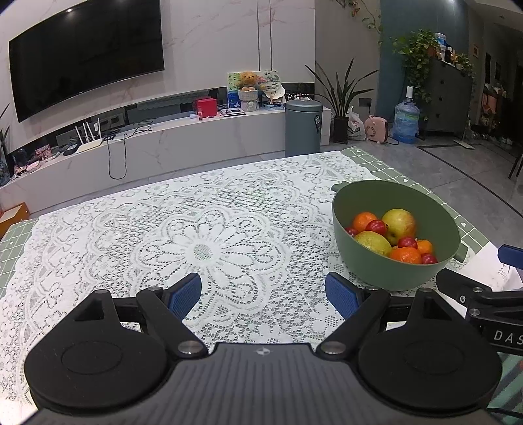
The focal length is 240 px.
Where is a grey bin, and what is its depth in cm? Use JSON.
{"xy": [302, 114], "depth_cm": 145.1}
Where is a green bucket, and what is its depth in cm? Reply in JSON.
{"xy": [376, 196], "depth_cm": 38.2}
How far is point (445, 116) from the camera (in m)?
2.134
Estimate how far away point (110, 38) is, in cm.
103.1
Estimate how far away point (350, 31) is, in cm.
161.6
